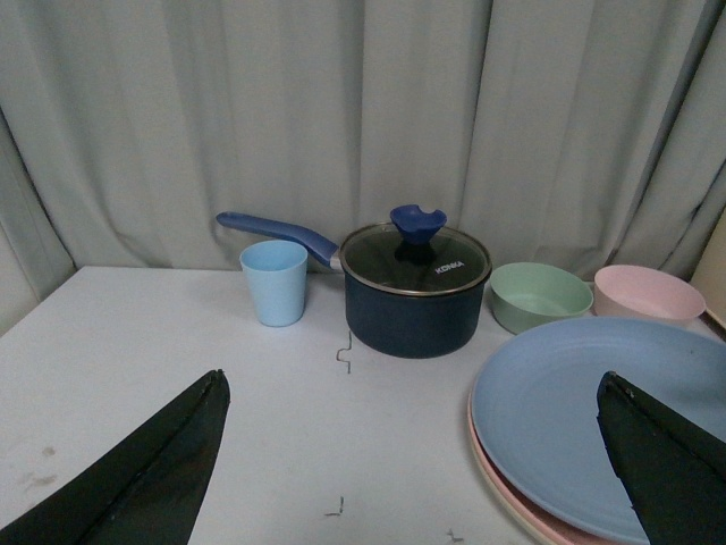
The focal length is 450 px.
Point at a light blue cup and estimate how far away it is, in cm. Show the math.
Pixel: (286, 305)
Edge pixels: (273, 241), (273, 326)
Span in pixels = 326 - 241 = 85 px
Real span ~ 10.3 cm
Distance = focal length * real span / span in pixels = 450 * 10.3 / 85 = 54.5 cm
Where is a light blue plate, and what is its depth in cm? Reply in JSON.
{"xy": [535, 388], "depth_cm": 44.1}
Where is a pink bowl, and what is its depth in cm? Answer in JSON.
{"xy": [629, 290], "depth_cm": 59.8}
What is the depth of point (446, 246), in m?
0.518
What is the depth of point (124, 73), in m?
0.476
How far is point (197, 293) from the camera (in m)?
0.604
